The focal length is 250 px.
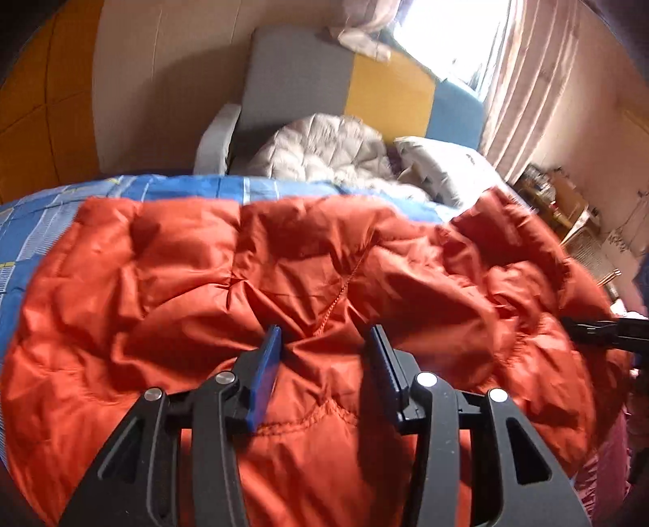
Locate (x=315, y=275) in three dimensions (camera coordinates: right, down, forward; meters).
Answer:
(-0.005, 0.002, 0.148)

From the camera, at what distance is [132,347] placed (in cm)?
10.2

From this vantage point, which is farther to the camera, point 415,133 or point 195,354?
point 415,133

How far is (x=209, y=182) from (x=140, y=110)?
1.098m

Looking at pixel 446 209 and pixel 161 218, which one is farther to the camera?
pixel 446 209

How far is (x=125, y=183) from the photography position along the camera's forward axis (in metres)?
0.248

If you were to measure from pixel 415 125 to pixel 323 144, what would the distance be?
1.563ft

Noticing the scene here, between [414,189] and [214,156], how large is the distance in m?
0.521

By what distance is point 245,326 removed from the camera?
0.118 meters

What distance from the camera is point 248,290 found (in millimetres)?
131

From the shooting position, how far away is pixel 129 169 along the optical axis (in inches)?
37.76

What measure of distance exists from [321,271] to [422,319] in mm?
67

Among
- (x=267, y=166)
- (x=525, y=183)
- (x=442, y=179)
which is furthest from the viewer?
(x=525, y=183)

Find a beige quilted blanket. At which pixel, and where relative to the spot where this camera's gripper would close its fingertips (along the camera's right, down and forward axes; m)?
(325, 146), offset (0.005, -0.395, 0.532)

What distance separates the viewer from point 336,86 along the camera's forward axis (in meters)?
0.706

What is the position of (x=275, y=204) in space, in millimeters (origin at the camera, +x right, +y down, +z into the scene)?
(-33, -47, 167)

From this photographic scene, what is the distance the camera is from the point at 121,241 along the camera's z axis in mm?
127

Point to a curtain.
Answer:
[527,81]

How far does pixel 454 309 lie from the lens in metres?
0.130
